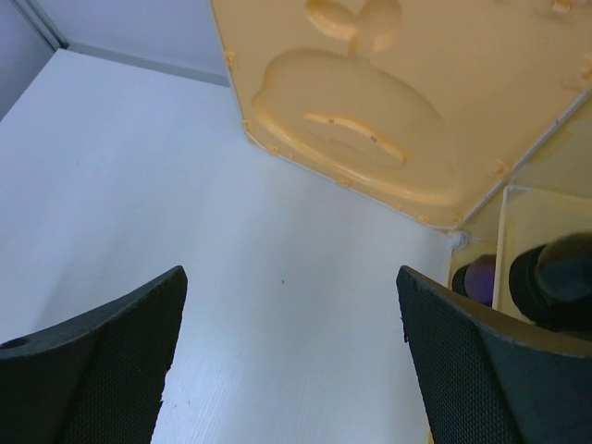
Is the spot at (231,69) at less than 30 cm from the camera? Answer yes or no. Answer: no
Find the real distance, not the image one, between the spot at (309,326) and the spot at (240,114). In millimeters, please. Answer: 312 mm
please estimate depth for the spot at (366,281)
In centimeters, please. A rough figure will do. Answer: 50 cm
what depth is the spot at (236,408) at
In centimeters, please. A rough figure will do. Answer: 45 cm
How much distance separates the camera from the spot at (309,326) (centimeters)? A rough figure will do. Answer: 48 cm
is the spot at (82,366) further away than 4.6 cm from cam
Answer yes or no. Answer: yes
